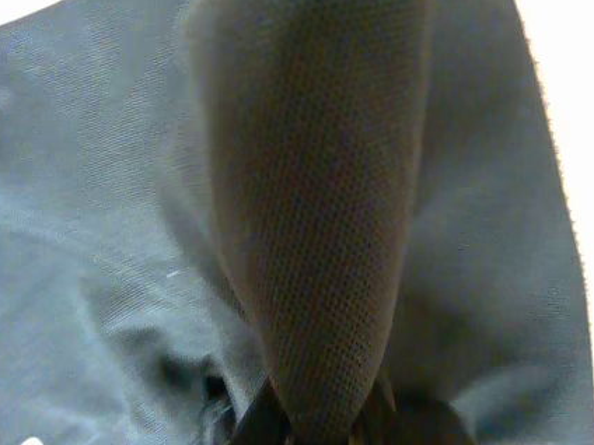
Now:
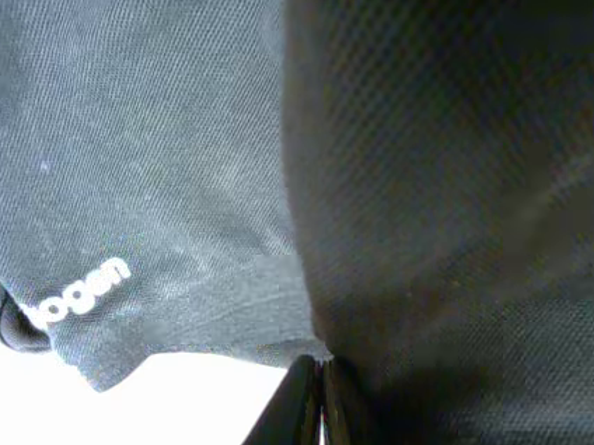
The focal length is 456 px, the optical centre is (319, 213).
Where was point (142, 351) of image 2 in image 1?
out of view
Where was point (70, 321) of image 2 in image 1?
out of view
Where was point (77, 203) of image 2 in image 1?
[4, 411]
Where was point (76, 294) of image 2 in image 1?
out of view
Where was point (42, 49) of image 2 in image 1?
out of view
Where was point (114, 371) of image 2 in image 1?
out of view
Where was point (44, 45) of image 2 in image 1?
out of view
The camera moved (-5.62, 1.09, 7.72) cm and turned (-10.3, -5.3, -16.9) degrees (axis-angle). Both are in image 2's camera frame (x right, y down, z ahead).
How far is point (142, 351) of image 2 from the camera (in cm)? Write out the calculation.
In image 1: out of view, so can't triangulate
Estimated depth ≈ 15.4 cm
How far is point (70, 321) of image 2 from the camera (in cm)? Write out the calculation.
In image 1: out of view, so can't triangulate
Estimated depth ≈ 14.3 cm
